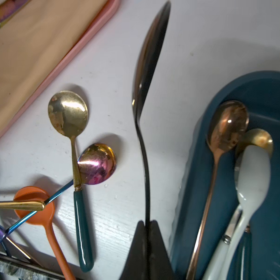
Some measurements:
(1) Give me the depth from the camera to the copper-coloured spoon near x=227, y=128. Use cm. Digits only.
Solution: 14.8
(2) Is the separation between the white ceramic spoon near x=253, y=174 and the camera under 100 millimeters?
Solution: no
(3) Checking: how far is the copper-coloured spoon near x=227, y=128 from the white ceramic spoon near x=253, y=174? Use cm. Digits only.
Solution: 4.9
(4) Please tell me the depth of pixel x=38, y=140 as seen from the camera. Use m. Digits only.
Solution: 0.180
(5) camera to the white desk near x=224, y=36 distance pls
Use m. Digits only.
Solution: 0.173
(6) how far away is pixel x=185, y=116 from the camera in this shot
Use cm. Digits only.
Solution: 17.4
